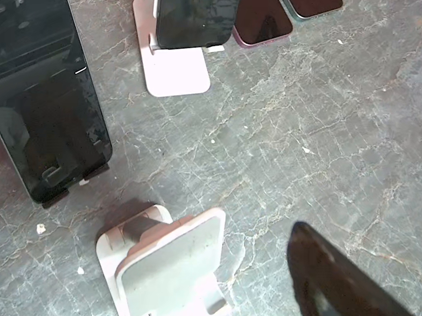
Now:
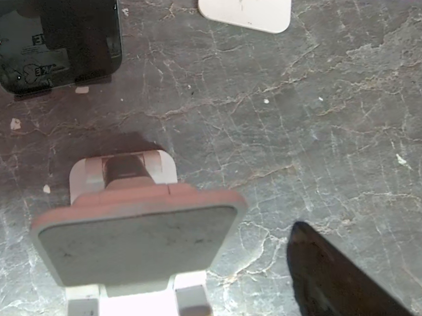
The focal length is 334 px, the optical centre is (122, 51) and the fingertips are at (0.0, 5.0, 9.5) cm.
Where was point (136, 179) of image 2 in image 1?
[155, 226]
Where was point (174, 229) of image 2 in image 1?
[192, 242]
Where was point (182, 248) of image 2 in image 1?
[199, 254]
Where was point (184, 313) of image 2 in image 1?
[210, 310]
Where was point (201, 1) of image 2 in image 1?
[148, 85]
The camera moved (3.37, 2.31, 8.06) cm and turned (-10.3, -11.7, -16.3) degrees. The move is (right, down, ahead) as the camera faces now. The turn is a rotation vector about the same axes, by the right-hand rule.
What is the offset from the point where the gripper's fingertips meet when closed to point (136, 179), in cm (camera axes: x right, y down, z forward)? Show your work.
Match in image 1: (155, 226)
Lens distortion: small, but non-square pixels can throw off triangulation
Estimated depth ≈ 13.3 cm
Right of the camera ≈ 0.6 cm
Down from the camera ≈ 4.8 cm
Offset = (right, down, depth) - fingertips = (0.6, 4.8, 13.3) - (0.0, 5.0, 9.5) = (0.6, -0.2, 3.8) cm
Would closing now pinch that exact spot? no
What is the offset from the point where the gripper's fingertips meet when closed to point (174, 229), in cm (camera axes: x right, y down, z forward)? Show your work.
Match in image 1: (192, 242)
Lens distortion: small, but non-square pixels can throw off triangulation
Estimated depth ≈ 10.5 cm
Right of the camera ≈ 1.7 cm
Down from the camera ≈ 5.2 cm
Offset = (right, down, depth) - fingertips = (1.7, 5.2, 10.5) - (0.0, 5.0, 9.5) = (1.7, 0.2, 1.0) cm
Would closing now pinch that exact spot? maybe
